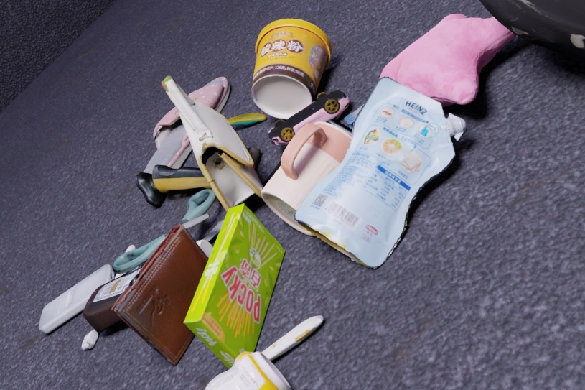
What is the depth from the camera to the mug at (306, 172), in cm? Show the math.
Opposite edges: (332, 122), (292, 227)
Actual span across the line of sight ≈ 12.7 cm
Span in the image = √((332 - 292)² + (227 - 122)²) = 112 px
Focal length ≈ 660 px
Distance from the camera = focal length × actual span / span in the image = 660 × 12.7 / 112 = 74.8 cm
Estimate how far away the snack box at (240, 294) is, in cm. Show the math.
Opposite edges: (262, 223), (214, 354)
Actual span across the line of sight ≈ 14.7 cm
Span in the image = √((262 - 214)² + (354 - 223)²) = 140 px
Distance from the camera = focal length × actual span / span in the image = 660 × 14.7 / 140 = 69.3 cm
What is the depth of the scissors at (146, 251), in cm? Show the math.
Opposite edges: (115, 272), (213, 192)
Actual span across the line of sight ≈ 17.4 cm
Span in the image = √((213 - 115)² + (272 - 192)²) = 127 px
Distance from the camera = focal length × actual span / span in the image = 660 × 17.4 / 127 = 90.4 cm
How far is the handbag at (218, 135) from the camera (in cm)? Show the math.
Opposite edges: (169, 76), (234, 206)
Actual span across the line of sight ≈ 19.1 cm
Span in the image = √((234 - 169)² + (206 - 76)²) = 145 px
Distance from the camera = focal length × actual span / span in the image = 660 × 19.1 / 145 = 86.9 cm
